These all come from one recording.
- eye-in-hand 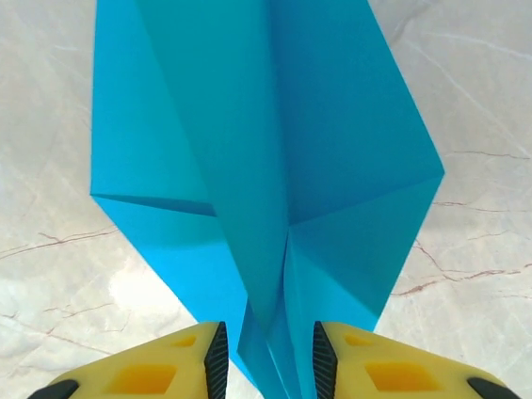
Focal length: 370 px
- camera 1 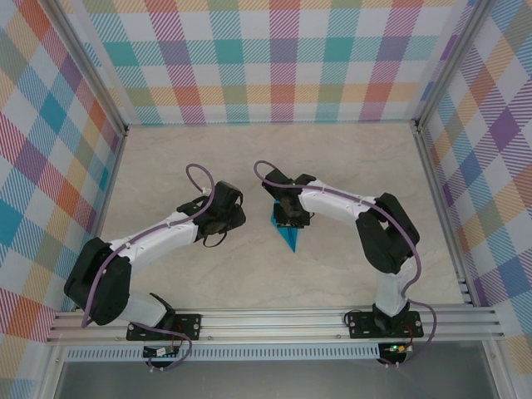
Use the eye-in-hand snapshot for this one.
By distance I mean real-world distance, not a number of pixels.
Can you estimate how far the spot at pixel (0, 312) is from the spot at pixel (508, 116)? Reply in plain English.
My estimate is 0.189 meters.
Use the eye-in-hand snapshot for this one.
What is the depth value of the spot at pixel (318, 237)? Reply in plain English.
The camera is 0.121 meters from the spot at pixel (318, 237).
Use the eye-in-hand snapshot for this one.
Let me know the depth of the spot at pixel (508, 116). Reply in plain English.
0.111 meters.
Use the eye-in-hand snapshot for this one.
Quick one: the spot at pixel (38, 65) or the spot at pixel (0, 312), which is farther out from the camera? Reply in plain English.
The spot at pixel (0, 312) is further away.
